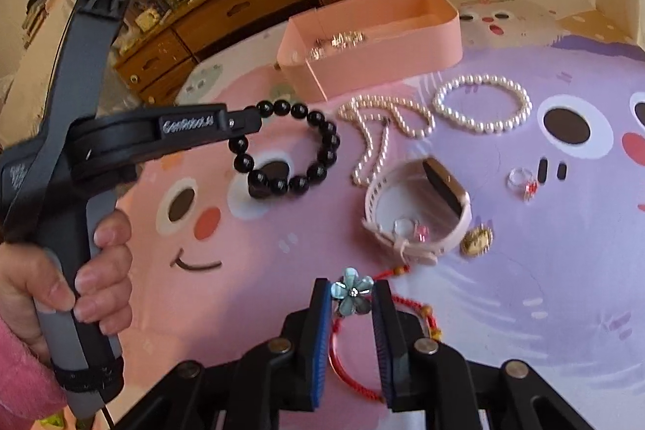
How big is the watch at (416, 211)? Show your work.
Actual size ≈ 5.4 cm
Edge pixels: (383, 245), (452, 175)
Size in pixels = √((452 - 383)² + (245 - 175)²) = 98 px
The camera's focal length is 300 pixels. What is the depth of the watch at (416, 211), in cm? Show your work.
Distance = focal length · actual size / size in pixels = 300 · 5.4 / 98 = 16.5 cm
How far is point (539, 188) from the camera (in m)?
0.163
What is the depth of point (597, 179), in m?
0.150
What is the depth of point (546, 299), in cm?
13.3
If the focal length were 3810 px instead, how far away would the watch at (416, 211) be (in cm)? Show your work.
Distance = focal length · actual size / size in pixels = 3810 · 5.4 / 98 = 209.9 cm
